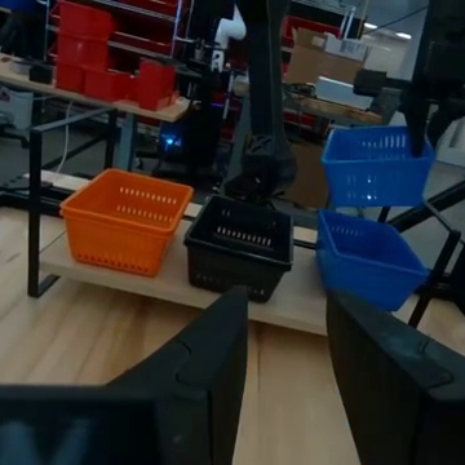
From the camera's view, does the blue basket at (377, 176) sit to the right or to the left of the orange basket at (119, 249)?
right
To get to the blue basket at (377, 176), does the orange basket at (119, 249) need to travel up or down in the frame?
up
